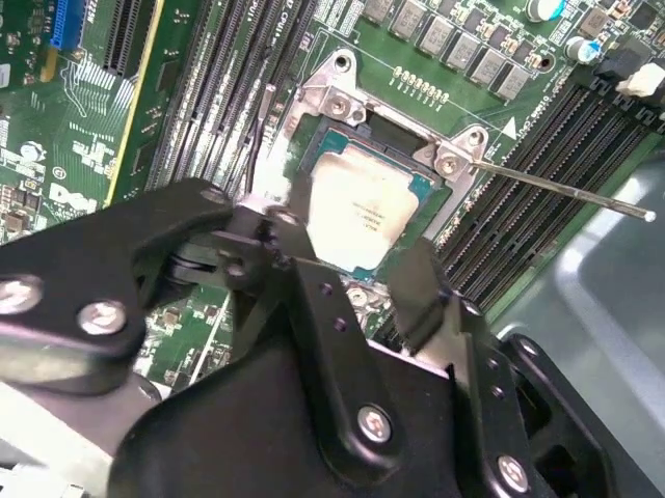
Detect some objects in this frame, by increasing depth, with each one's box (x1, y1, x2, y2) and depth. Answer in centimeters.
- metal lever rod: [472, 161, 657, 222], 10.0 cm
- white plastic connector: [616, 63, 665, 98], 12.7 cm
- black expansion slot: [103, 0, 155, 76], 12.8 cm
- blue connector: [50, 0, 85, 50], 13.0 cm
- cylindrical capacitor: [565, 36, 601, 64], 13.1 cm
- black memory slot: [171, 0, 249, 181], 13.6 cm
- black memory slot: [203, 1, 283, 191], 13.9 cm
- black memory slot: [271, 0, 318, 94], 14.4 cm
- green motherboard: [0, 0, 665, 392], 14.9 cm
- black memory slot: [438, 85, 589, 268], 15.2 cm
- black expansion slot: [374, 82, 649, 351], 15.3 cm
- black memory slot: [196, 0, 269, 181], 15.8 cm
- black memory slot: [147, 0, 216, 189], 15.9 cm
- black memory slot: [448, 105, 608, 288], 16.1 cm
- black memory slot: [464, 107, 620, 297], 16.5 cm
- black memory slot: [470, 119, 647, 309], 16.8 cm

